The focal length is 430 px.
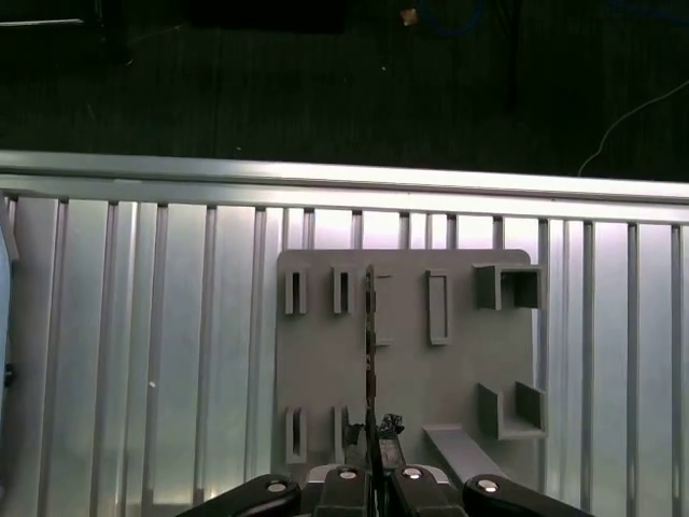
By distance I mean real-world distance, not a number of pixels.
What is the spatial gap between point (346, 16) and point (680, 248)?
1.096 m

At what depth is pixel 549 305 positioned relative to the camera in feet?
1.168

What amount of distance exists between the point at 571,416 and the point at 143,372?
35.2 cm

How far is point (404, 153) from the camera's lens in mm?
1167

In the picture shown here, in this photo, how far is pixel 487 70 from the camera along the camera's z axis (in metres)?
1.192

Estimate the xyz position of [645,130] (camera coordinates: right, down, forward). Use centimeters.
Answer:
(87.3, -38.5, 121.8)

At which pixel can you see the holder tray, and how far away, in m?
(431, 393), 0.341 m

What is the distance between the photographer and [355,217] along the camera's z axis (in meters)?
0.354

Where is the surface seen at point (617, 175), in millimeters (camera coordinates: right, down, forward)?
(782, -255, 1204)

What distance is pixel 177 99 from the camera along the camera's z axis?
114.3 cm

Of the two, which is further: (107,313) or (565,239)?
(565,239)

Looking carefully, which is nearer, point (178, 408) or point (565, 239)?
point (178, 408)

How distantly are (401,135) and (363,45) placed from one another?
27.2cm

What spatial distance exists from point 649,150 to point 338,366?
1.311 m

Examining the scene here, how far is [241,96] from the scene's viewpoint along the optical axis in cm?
115.0

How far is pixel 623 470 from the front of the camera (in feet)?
1.160

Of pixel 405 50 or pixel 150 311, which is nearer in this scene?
pixel 150 311

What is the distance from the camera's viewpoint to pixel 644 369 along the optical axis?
0.358 m
